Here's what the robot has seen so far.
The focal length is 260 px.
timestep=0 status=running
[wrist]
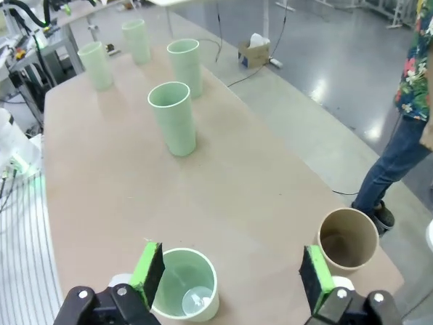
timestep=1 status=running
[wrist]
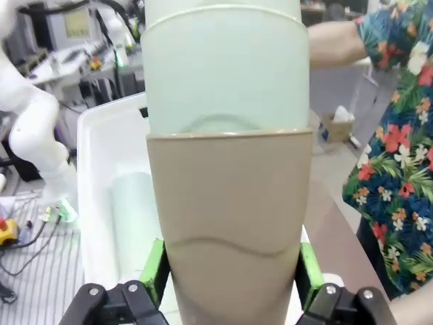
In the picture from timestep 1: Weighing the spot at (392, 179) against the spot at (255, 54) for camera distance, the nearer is the spot at (255, 54).
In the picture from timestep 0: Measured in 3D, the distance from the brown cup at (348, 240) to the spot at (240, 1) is 4482 millimeters.
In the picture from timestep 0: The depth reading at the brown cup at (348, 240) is 355 millimeters.
